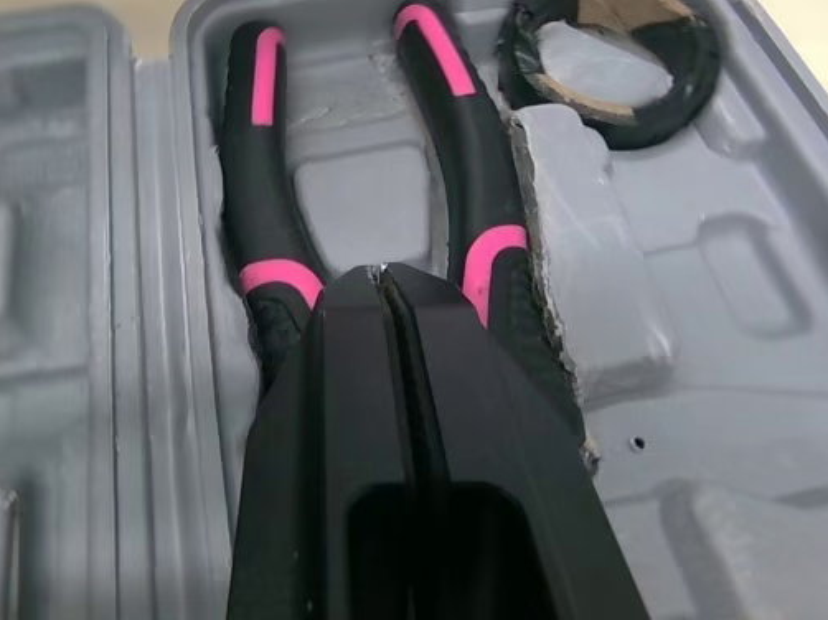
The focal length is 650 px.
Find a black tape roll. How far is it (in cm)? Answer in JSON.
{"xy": [637, 10], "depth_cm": 14.8}
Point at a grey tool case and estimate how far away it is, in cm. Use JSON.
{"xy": [22, 373], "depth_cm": 11.5}
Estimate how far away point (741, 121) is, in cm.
13.6
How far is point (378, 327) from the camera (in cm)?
7.7
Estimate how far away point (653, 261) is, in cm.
12.7
